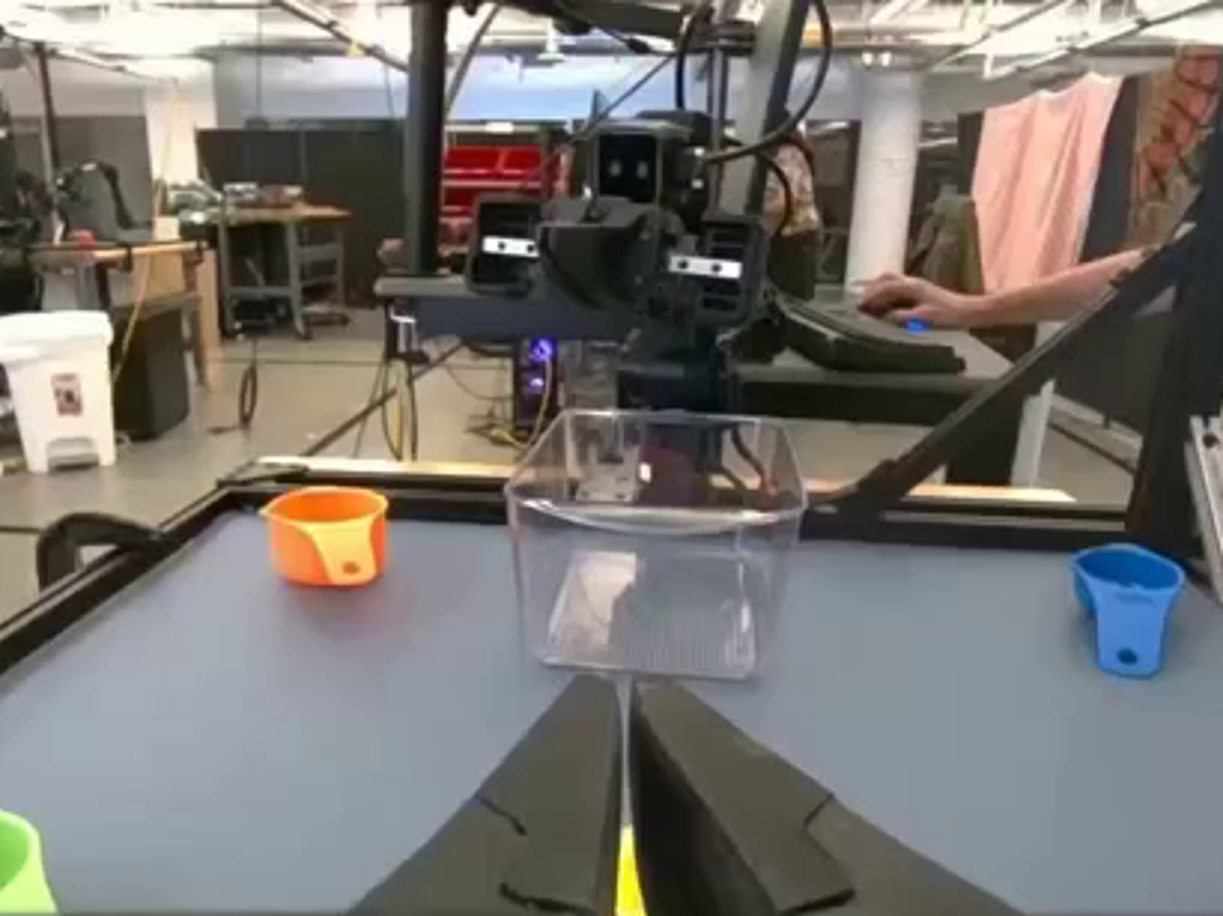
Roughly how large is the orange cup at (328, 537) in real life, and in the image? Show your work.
Physical size ≈ 7.9 cm
Edges: (269, 537), (386, 537)
Size in pixels = 386 - 269 = 117 px
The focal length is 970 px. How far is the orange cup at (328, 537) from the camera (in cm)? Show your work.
Distance = focal length · physical size / size in pixels = 970 · 7.9 / 117 = 65.5 cm
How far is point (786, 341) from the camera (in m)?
1.194
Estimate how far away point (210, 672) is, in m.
0.539
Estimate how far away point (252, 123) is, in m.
4.707
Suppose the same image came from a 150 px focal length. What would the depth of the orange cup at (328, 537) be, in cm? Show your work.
Distance = focal length · physical size / size in pixels = 150 · 7.9 / 117 = 10.1 cm
